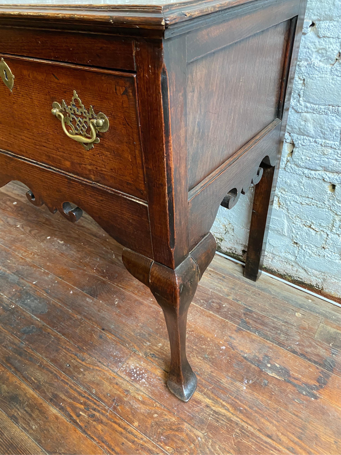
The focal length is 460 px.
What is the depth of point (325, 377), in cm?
116.8
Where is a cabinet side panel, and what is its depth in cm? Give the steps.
Location: (232, 97)
Endpoints: (188, 189), (287, 21)
Size in pixels = √((287 - 188)² + (189 - 21)²) = 195 px
Actual size ≈ 36.5 cm
Distance = focal length · actual size / size in pixels = 460 · 36.5 / 195 = 86.1 cm
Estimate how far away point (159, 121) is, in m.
0.699
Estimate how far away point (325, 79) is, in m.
1.092
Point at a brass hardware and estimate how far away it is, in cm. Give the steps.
Location: (80, 122)
Endpoints: (54, 101), (99, 138)
Size in pixels = √((99 - 54)² + (138 - 101)²) = 58 px
Actual size ≈ 10.0 cm
Distance = focal length · actual size / size in pixels = 460 · 10.0 / 58 = 79.3 cm
